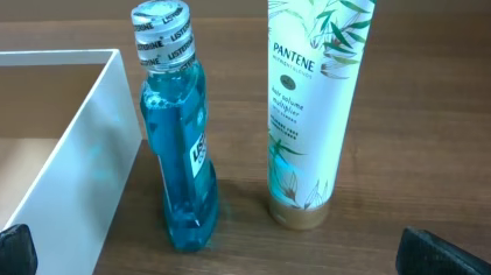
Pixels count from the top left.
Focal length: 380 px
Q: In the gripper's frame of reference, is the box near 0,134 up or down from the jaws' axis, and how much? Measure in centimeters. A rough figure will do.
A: Down: 12 cm
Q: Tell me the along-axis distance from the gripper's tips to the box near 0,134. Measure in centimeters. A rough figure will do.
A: 27 cm
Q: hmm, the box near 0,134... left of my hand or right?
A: Left
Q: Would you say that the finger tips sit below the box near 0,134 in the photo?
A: Yes
